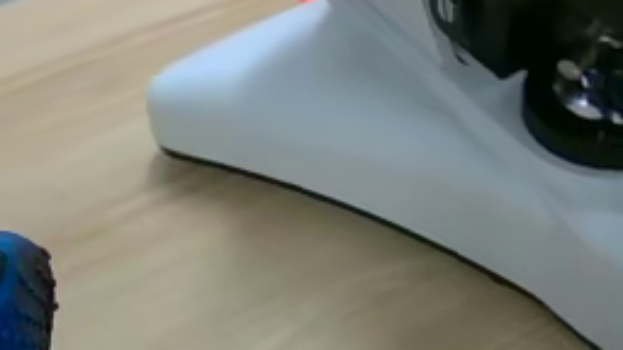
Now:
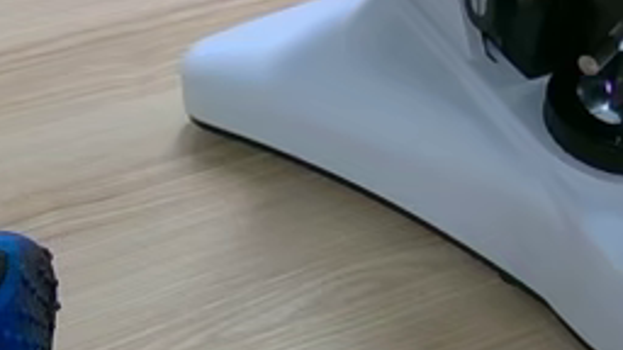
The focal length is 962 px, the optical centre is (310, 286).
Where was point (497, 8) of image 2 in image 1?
[465, 13]
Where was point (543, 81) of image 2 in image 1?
[517, 80]
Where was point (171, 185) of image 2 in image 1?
[150, 219]
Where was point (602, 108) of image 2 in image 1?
[580, 103]
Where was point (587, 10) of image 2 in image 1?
[557, 7]
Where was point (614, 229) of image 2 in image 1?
[606, 225]
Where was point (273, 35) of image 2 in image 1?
[238, 56]
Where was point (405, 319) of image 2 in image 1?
[403, 333]
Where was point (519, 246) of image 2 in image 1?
[511, 249]
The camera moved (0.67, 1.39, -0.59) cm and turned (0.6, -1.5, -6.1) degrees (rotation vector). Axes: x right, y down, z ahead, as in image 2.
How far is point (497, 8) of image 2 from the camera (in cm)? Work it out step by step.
Match in image 1: (465, 13)
Lens distortion: small
Corrected for the turn = (465, 13) rotated by (-0.6, 1.5, 6.1) degrees = (518, 42)
Parallax in y = 42 − 8 = 34 px
Pixels from centre = 42 − 286 = -244 px
Depth = (focal length × move down − pixels from centre × move ahead) ÷ parallax = (962 × 1.39 − (-244) × (-0.59)) ÷ 34 = (1337.18 − 143.96) ÷ 34 = 1193.22 ÷ 34 = 35.1 cm
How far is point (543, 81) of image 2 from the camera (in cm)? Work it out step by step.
Match in image 1: (517, 80)
Lens distortion: small
Corrected for the turn = (517, 80) rotated by (-0.6, 1.5, 6.1) degrees = (563, 114)
Parallax in y = 114 − 81 = 33 px
Pixels from centre = 114 − 286 = -172 px
Depth = (focal length × move down − pixels from centre × move ahead) ÷ parallax = (962 × 1.39 − (-172) × (-0.59)) ÷ 33 = (1337.18 − 101.48) ÷ 33 = 1235.7 ÷ 33 = 37.4 cm
